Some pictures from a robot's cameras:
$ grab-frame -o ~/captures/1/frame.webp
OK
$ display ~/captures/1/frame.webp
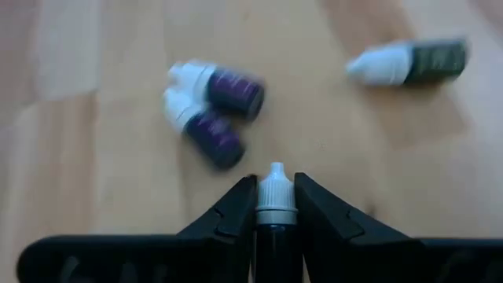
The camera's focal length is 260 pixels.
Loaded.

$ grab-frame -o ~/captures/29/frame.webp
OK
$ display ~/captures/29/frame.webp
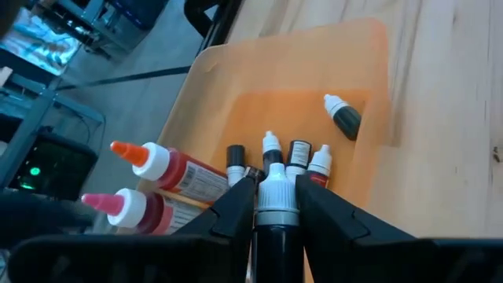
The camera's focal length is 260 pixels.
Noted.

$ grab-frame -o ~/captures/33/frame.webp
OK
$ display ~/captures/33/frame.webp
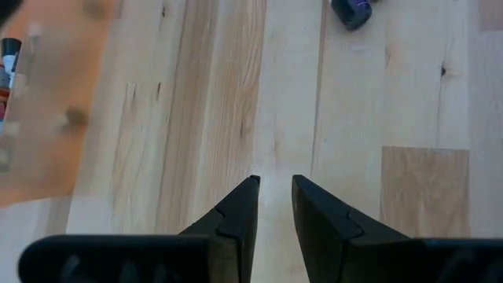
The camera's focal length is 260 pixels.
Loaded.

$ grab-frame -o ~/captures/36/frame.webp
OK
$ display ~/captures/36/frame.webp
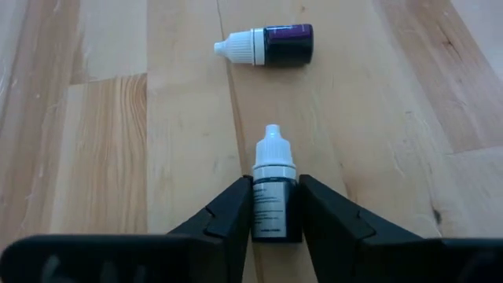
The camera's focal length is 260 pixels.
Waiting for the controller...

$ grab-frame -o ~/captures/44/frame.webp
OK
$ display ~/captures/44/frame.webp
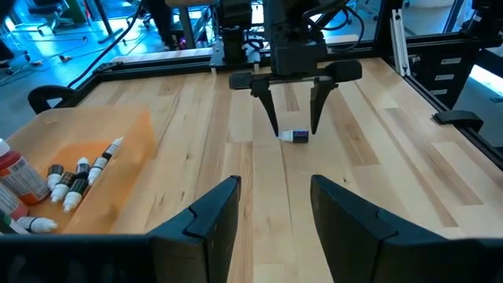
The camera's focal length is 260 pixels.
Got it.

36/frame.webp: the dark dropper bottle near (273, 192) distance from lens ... 9.2 cm
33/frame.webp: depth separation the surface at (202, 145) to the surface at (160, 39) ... 3.1 cm
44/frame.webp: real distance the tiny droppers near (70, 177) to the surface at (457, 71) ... 86.5 cm
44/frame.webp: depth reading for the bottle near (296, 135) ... 39.6 cm
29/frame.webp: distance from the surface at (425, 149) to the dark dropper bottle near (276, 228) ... 14.6 cm
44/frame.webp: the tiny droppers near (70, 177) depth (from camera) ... 36.0 cm
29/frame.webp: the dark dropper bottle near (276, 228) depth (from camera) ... 8.6 cm
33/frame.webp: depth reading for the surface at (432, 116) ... 15.6 cm
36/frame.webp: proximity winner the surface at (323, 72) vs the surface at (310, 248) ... the surface at (310, 248)
